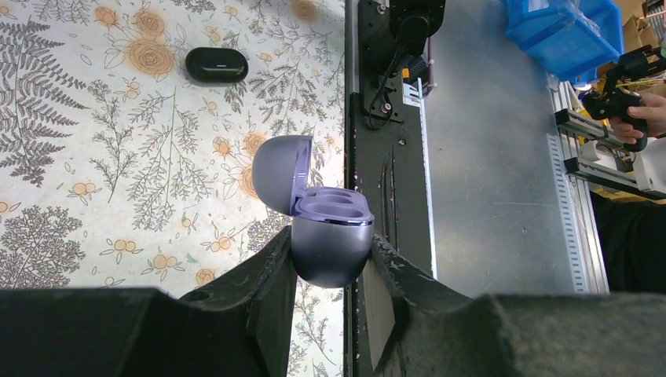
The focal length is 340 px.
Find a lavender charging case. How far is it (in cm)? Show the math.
Location: (329, 211)
Edges: (280, 137), (354, 280)
Span in pixels = √((354 − 280)² + (280 − 137)²) = 161 px
Real span ≈ 5.3 cm
Distance = focal length × real span ÷ span in pixels = 340 × 5.3 ÷ 161 = 11.2 cm
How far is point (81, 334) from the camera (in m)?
0.032
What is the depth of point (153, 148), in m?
0.334
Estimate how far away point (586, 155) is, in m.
0.734
